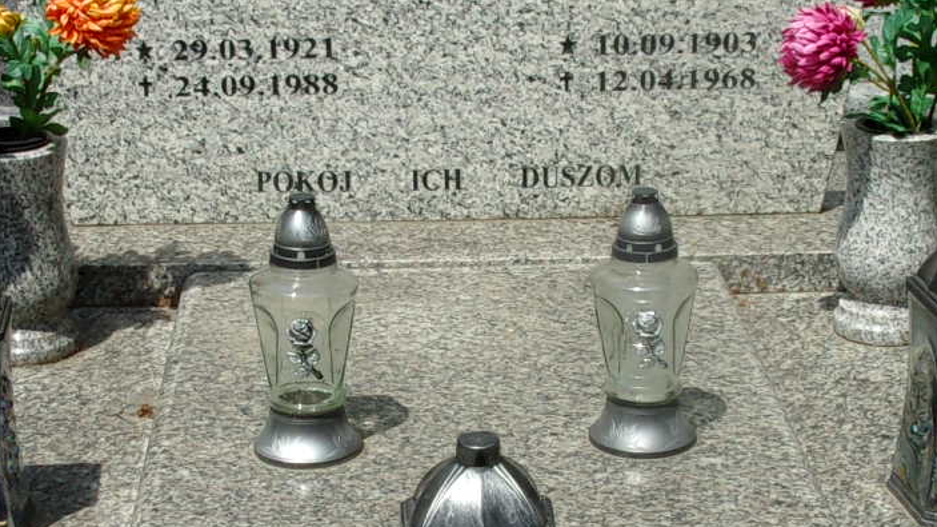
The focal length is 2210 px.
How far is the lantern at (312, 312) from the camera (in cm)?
279.5
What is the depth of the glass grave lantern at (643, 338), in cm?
269.0
